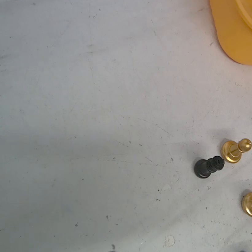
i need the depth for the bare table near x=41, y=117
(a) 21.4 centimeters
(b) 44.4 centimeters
(a) 21.4 centimeters
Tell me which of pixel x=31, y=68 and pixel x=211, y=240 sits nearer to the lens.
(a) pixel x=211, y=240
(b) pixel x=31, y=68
(a) pixel x=211, y=240
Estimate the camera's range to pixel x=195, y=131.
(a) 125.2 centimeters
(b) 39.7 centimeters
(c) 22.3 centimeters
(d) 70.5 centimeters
(c) 22.3 centimeters
